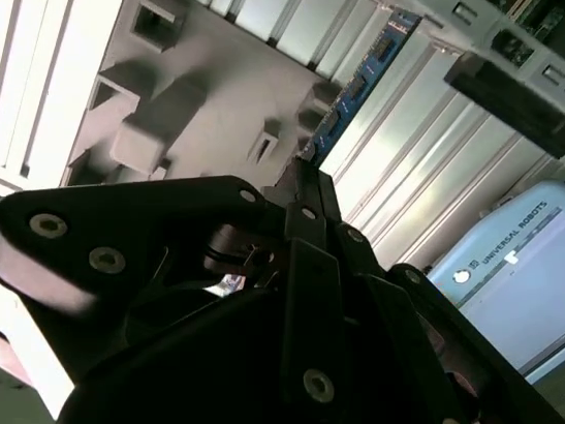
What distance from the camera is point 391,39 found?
15.8 cm

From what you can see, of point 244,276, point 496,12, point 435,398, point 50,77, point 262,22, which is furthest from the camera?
point 50,77

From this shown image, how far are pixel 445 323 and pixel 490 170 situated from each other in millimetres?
336

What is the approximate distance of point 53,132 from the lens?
39.6 centimetres

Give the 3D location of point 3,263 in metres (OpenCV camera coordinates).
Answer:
(-0.050, 0.009, 0.071)

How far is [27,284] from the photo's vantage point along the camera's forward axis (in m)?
0.071

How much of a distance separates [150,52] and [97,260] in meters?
0.321

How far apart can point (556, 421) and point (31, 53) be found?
0.433 m

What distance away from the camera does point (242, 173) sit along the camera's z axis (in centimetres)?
40.4

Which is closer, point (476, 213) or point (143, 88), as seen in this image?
point (143, 88)

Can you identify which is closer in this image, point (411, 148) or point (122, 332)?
point (122, 332)

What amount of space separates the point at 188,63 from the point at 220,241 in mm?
286

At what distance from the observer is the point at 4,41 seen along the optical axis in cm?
35.4

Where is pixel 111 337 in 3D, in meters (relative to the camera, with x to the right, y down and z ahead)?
(-0.031, 0.023, 0.073)

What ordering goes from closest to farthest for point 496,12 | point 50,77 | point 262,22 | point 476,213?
point 496,12, point 262,22, point 50,77, point 476,213

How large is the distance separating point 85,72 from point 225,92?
0.421 ft

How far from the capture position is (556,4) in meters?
0.313

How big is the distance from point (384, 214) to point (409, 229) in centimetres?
3.3

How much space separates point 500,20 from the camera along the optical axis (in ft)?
0.594

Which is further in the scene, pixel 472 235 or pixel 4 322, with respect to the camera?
pixel 472 235

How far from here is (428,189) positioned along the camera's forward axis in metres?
0.413

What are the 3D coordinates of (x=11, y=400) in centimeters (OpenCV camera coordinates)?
(-121.9, 84.9, 179.9)

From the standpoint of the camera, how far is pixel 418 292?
12.0cm
